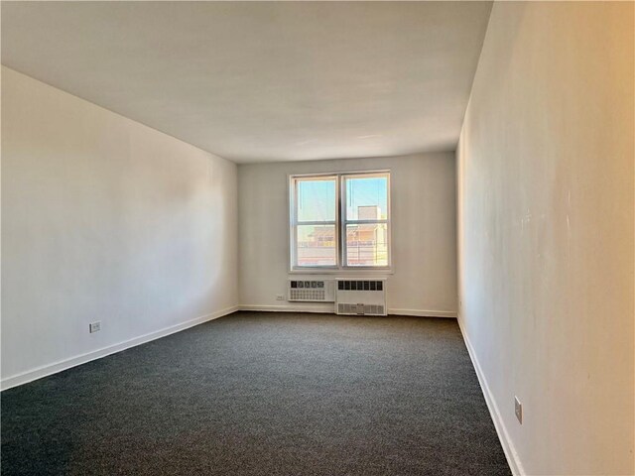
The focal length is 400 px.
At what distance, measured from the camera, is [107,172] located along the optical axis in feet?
13.4

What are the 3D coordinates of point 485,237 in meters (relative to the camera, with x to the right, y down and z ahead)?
(1.19, 0.00, 2.84)

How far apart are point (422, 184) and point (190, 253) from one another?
3.54m

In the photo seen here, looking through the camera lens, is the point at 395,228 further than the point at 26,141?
Yes

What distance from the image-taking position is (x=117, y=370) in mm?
3533

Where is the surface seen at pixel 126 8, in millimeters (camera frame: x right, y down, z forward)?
(-1104, -1327, 2322)

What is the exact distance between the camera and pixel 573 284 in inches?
44.0

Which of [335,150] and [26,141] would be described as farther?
[335,150]

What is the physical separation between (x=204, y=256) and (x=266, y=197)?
1498 mm

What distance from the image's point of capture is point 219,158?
630cm

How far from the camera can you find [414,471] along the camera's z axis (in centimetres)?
195

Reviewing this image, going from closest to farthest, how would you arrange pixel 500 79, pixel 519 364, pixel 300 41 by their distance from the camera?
pixel 519 364 < pixel 500 79 < pixel 300 41

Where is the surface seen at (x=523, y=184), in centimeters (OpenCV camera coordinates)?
(87, -22, 170)

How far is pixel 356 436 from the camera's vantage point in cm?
230

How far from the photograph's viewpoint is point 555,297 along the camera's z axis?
1281 mm

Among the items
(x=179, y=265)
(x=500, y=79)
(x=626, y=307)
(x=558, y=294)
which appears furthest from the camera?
(x=179, y=265)

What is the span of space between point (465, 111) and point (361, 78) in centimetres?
143

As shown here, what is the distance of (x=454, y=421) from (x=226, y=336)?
3069 millimetres

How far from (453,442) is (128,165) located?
4.04 metres

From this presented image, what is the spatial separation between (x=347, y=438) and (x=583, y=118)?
6.49 feet

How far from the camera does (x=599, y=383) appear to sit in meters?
0.95

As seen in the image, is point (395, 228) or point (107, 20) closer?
point (107, 20)

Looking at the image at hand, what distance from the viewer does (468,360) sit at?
3.75m
